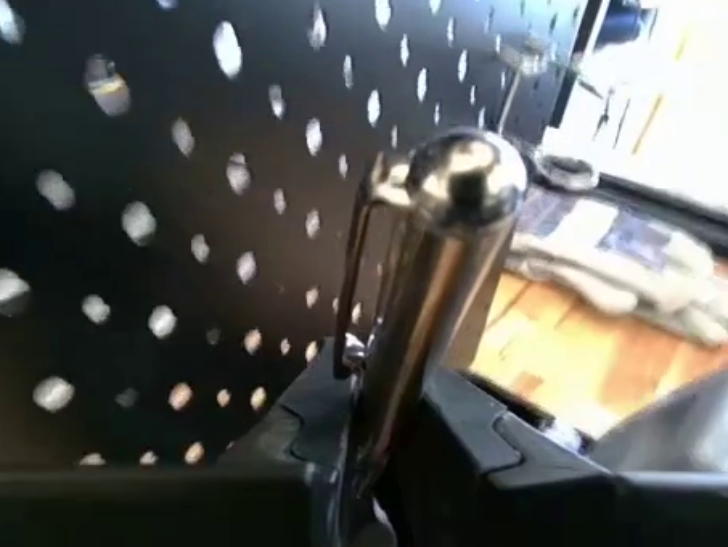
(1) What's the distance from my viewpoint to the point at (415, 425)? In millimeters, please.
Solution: Looks like 82 mm.
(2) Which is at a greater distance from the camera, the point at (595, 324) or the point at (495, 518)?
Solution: My answer is the point at (595, 324).
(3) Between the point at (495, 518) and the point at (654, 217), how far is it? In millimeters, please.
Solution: Close to 628 mm.
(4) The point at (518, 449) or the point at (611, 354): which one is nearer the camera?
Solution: The point at (518, 449) is in front.
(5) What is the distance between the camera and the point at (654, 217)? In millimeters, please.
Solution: Looks like 599 mm.
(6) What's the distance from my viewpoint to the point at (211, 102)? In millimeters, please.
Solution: Depth: 114 mm.
